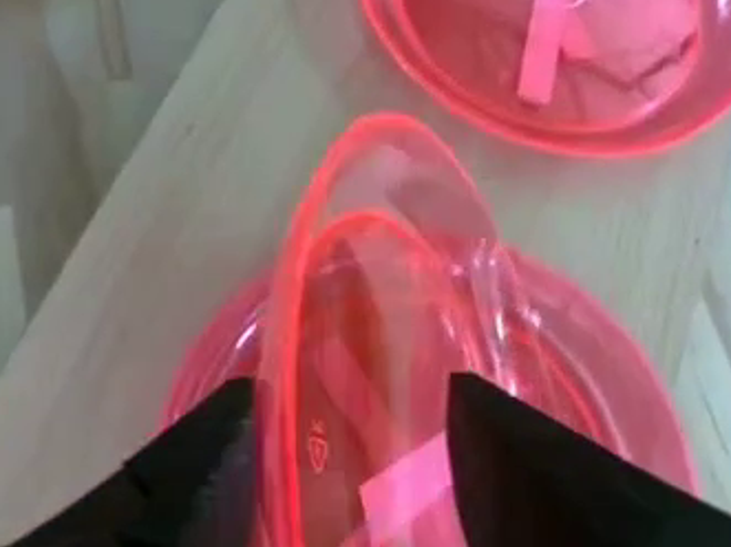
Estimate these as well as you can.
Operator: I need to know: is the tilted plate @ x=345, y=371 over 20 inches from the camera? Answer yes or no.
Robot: No.
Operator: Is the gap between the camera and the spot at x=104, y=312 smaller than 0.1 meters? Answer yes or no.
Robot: No.
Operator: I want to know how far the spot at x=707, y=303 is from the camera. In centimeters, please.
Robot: Approximately 31.2 centimeters.
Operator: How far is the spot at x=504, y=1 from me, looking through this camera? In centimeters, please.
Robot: Approximately 28.4 centimeters.
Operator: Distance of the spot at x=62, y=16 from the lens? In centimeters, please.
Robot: Approximately 30.2 centimeters.
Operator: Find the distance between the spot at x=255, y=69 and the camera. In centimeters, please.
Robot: Approximately 25.5 centimeters.
